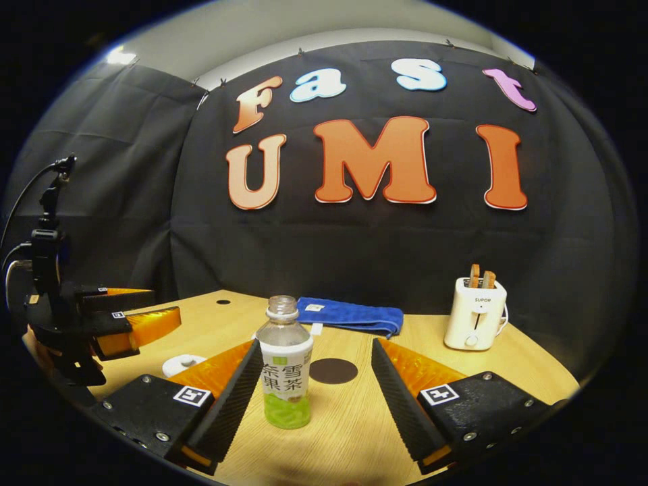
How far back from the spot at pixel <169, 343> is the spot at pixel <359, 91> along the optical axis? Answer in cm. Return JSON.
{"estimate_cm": 23.0}
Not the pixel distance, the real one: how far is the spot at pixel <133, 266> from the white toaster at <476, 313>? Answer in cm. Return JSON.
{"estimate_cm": 119.0}
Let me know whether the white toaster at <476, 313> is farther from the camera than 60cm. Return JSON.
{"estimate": false}
